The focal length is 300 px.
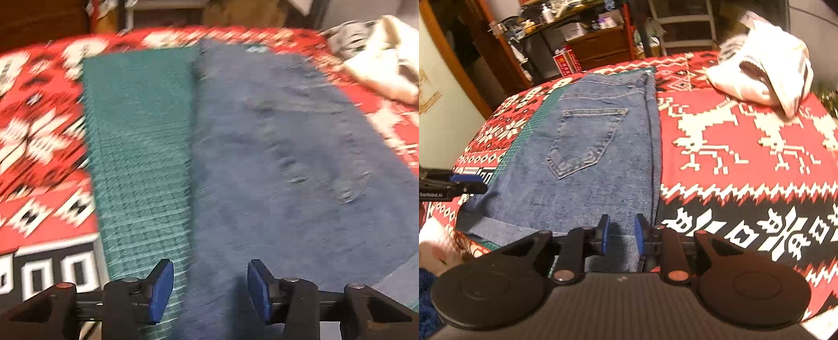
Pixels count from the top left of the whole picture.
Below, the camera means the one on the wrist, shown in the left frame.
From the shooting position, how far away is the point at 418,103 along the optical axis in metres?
0.411

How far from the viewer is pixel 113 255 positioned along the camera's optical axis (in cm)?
19.9

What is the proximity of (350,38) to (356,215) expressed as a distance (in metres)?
0.405

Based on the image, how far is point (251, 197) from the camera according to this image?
0.225 meters

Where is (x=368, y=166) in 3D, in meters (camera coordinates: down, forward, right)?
(-0.007, 0.273, 0.161)

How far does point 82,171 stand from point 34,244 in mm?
79

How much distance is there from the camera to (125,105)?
0.316 meters

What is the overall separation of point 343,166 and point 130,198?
195 millimetres

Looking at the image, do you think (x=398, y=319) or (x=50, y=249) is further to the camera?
(x=50, y=249)

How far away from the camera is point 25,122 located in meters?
0.284

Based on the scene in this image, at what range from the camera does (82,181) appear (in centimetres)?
24.1

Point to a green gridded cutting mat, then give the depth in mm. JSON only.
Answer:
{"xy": [135, 142], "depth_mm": 277}

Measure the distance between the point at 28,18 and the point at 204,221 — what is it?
1.387m

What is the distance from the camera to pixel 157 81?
0.355m

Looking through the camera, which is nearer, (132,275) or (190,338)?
(190,338)

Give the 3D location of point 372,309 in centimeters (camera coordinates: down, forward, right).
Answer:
(4.2, 7.5, 5.1)

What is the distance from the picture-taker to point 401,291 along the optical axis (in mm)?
188

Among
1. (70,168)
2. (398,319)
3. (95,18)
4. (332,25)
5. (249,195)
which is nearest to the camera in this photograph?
(398,319)
